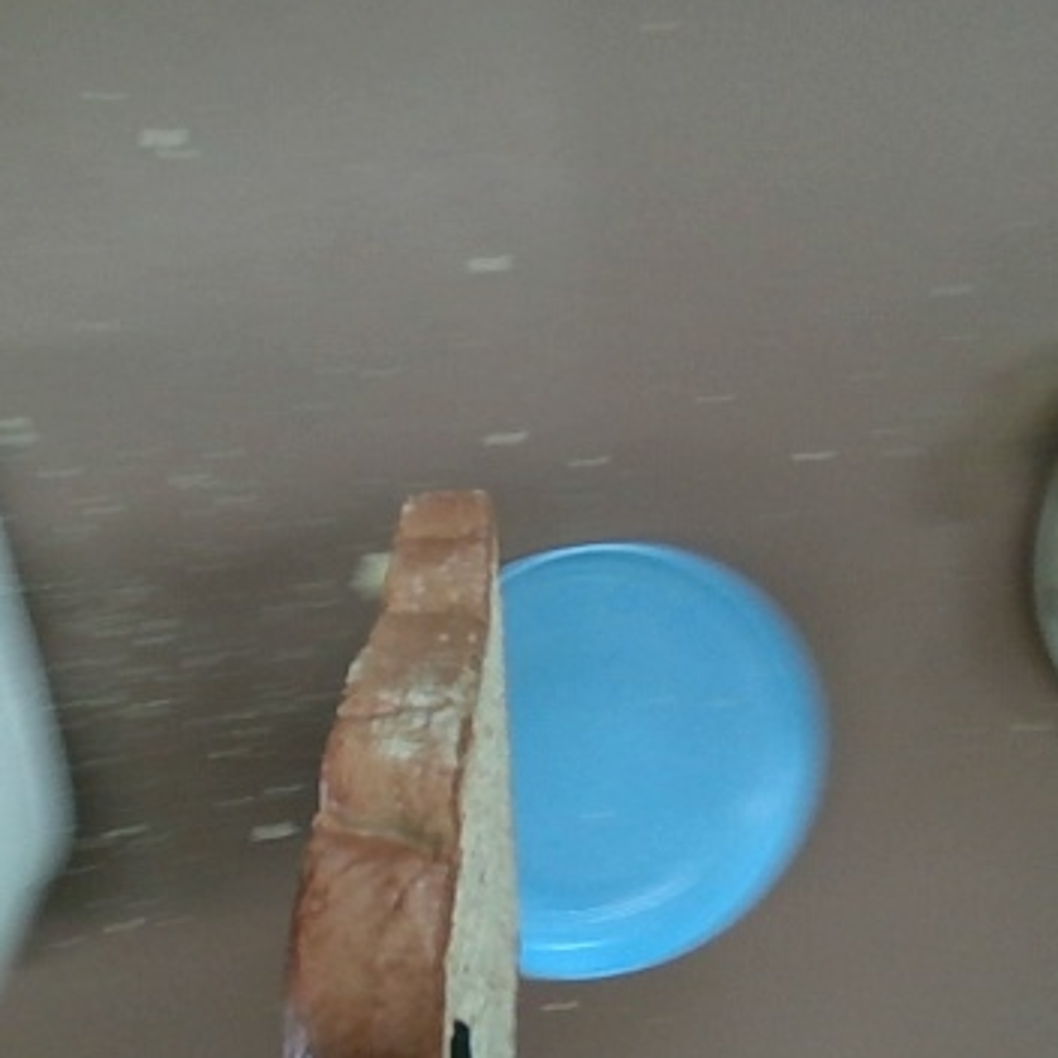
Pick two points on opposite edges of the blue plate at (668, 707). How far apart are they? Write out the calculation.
Actual size: about 18.6 cm
Edges: (657, 547), (680, 953)
Apparent size = sqrt((680 - 657)^2 + (953 - 547)^2) = 407 px
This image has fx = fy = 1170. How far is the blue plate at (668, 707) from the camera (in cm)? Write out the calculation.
Depth = focal length * actual size / apparent size = 1170 * 18.6 / 407 = 53.5 cm
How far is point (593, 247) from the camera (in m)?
0.47
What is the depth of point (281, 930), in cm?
51.9
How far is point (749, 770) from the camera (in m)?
0.53
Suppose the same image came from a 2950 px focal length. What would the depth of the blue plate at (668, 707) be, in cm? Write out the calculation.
Depth = focal length * actual size / apparent size = 2950 * 18.6 / 407 = 134.8 cm
